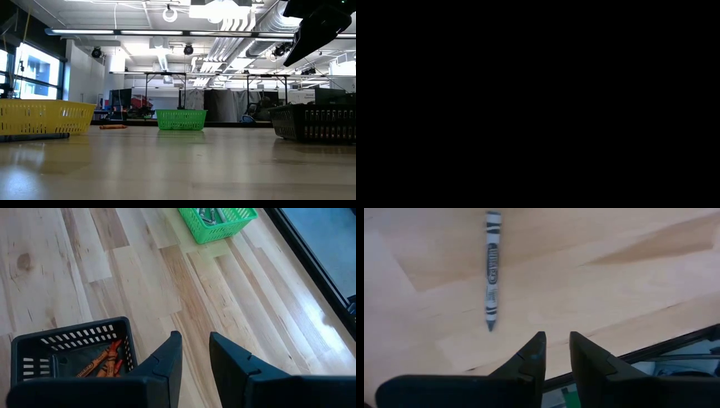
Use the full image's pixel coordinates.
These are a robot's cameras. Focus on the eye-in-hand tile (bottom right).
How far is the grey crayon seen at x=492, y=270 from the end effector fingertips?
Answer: about 2.7 inches
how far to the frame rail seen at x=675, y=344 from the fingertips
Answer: about 7.4 inches
